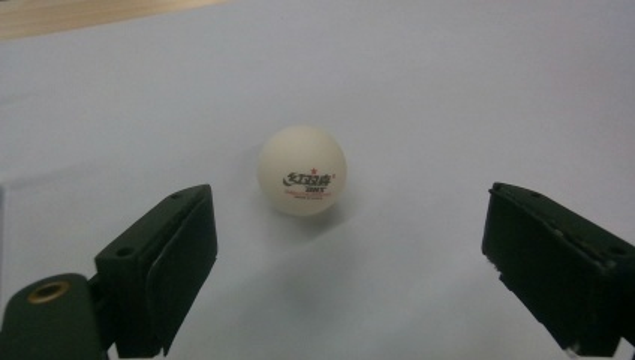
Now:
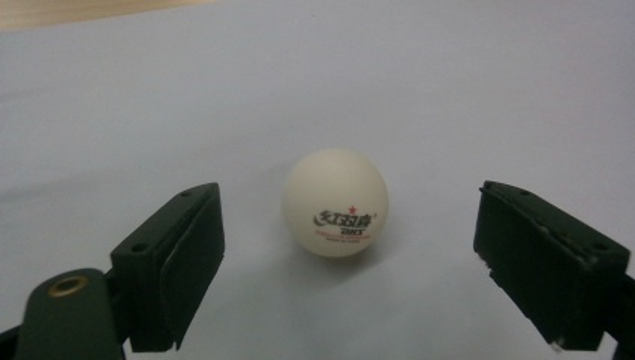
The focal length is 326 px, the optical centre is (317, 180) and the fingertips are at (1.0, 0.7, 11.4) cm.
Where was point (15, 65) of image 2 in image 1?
[16, 70]
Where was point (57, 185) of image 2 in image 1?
[59, 178]
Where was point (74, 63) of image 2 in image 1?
[70, 67]
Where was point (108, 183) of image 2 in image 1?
[106, 177]
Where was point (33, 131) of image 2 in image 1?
[35, 130]
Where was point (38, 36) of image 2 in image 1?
[36, 44]
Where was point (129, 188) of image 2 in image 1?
[125, 181]
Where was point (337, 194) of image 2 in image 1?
[301, 159]
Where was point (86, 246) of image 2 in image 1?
[83, 241]
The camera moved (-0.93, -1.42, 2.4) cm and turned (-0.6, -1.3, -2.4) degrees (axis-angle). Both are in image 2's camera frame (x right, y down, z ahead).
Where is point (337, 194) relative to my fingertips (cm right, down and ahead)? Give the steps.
Match in image 1: (301, 159)
Lens distortion: small
Corrected for the turn = (301, 159) rotated by (0.6, 1.3, 2.4) degrees = (309, 155)
Disparity in y = 155 - 194 = -39 px
Pixels from centre = 155 - 180 = -25 px
Depth = (focal length * move down - pixels from centre * move ahead) / disparity = (326 * (-1.42) - (-25) * 2.4) / (-39) = (-462.92 - (-60)) / (-39) = -402.92 / (-39) = 10.3 cm
Right of the camera = (x - centre x) * depth / focal length = (337 - 317) * 10.3 / 326 = 0.6 cm
Down from the camera = (y - centre y) * depth / focal length = (194 - 180) * 10.3 / 326 = 0.4 cm
From the fingertips = (right, down, depth) - fingertips = (0.6, 0.4, 10.3) - (1.0, 0.7, 11.4) = (-0.4, -0.3, -1.1) cm
Between the fingers? yes
